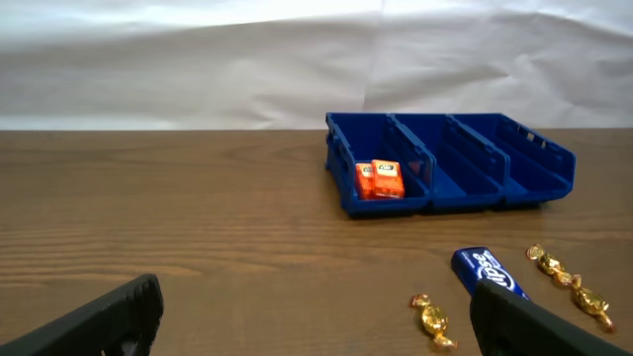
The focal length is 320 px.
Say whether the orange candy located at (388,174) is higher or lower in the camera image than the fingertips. Higher
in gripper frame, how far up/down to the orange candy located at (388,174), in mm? down: 100
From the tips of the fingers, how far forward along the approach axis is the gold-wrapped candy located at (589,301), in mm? 159
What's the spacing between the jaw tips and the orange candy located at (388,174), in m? 0.321
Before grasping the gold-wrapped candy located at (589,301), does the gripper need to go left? No
